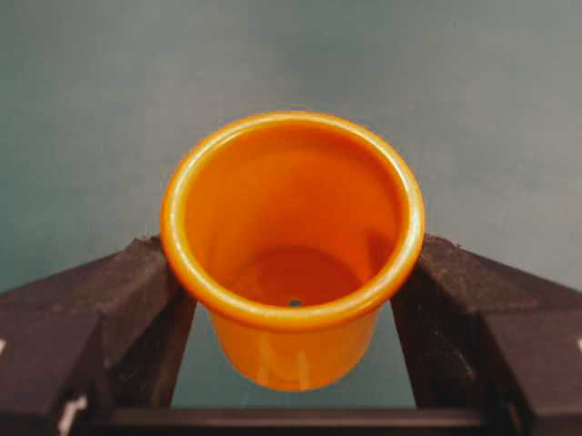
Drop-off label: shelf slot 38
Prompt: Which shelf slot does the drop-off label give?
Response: Shelf slot 38

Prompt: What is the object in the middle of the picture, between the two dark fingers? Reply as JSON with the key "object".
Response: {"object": "orange cup"}

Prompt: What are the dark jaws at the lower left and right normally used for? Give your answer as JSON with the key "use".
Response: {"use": "gripping and holding objects"}

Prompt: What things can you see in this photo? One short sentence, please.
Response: An orange cup and two dark gripper fingers are in view above a plain grey-green surface.

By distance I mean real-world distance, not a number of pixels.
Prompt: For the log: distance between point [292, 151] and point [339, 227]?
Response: 1.0 inches

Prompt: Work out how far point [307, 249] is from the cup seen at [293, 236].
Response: 0.2 inches

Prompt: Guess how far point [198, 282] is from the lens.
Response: 4.4 inches

